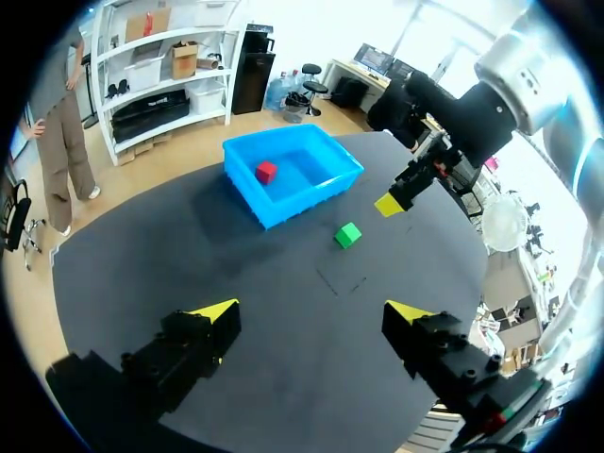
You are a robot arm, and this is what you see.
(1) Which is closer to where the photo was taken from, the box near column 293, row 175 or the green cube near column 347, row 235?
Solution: The green cube.
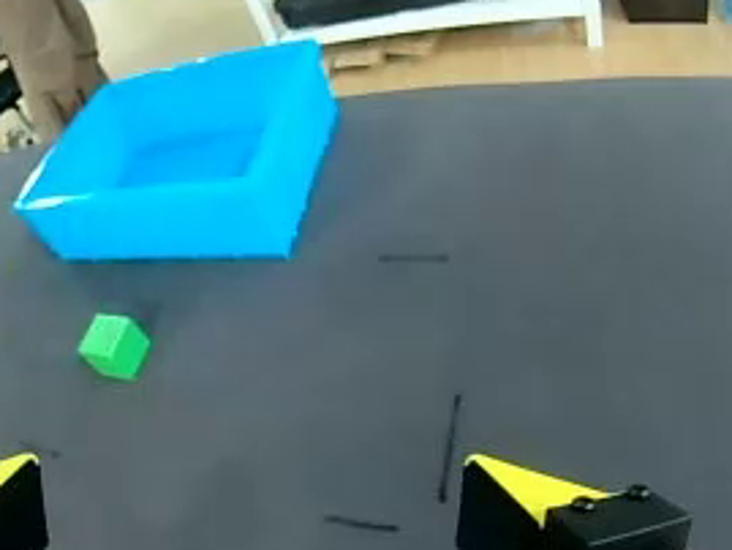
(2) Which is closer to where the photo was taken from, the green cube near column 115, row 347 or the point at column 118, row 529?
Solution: The point at column 118, row 529.
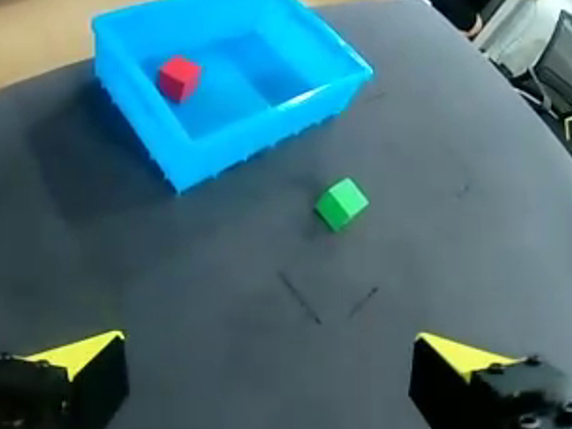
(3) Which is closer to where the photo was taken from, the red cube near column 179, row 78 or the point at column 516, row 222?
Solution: The red cube near column 179, row 78.
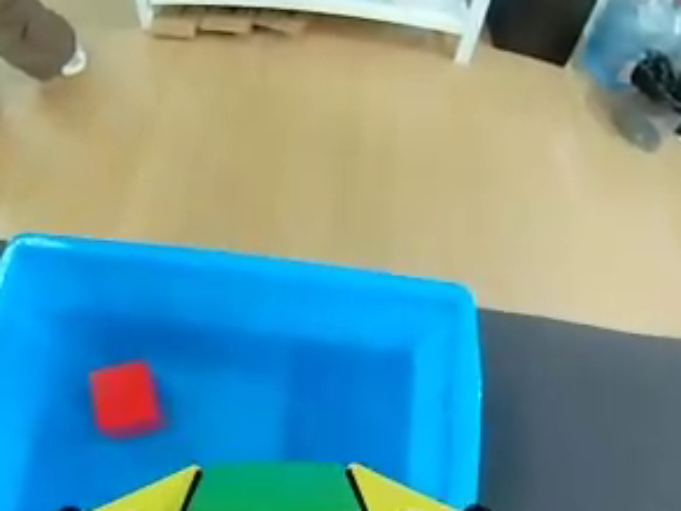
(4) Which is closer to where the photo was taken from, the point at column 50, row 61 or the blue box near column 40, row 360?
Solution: The blue box near column 40, row 360.
